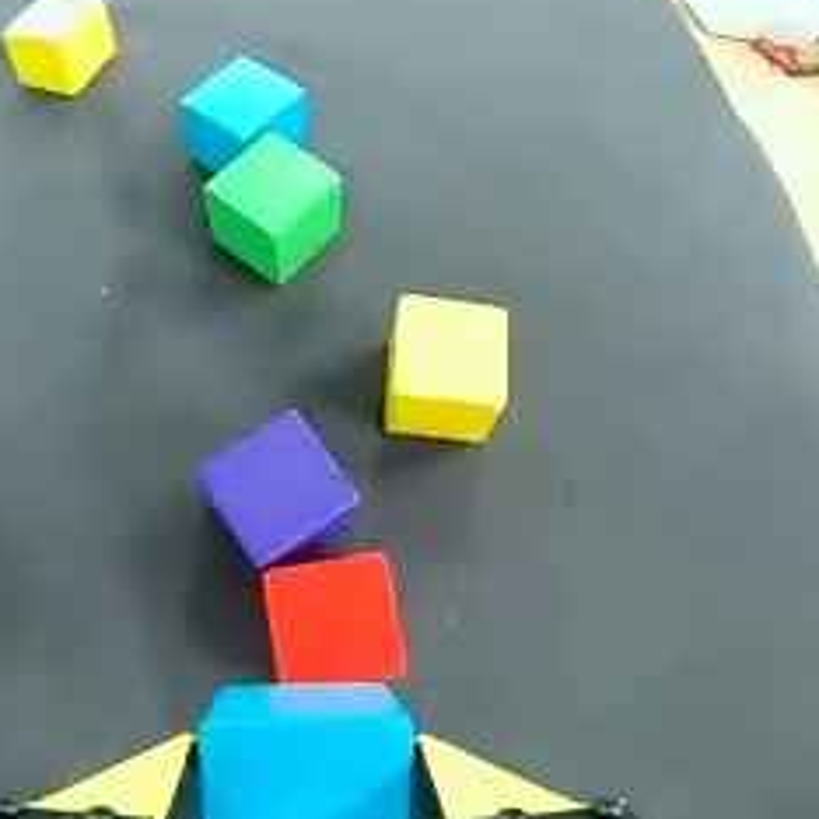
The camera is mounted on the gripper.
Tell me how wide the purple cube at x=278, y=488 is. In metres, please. 0.032 metres.
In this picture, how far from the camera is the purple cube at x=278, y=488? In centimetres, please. 18.0 centimetres.
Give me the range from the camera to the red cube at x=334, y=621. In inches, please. 6.7 inches.
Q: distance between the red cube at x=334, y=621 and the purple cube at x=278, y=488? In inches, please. 1.4 inches.
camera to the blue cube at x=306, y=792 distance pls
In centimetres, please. 9.8 centimetres.
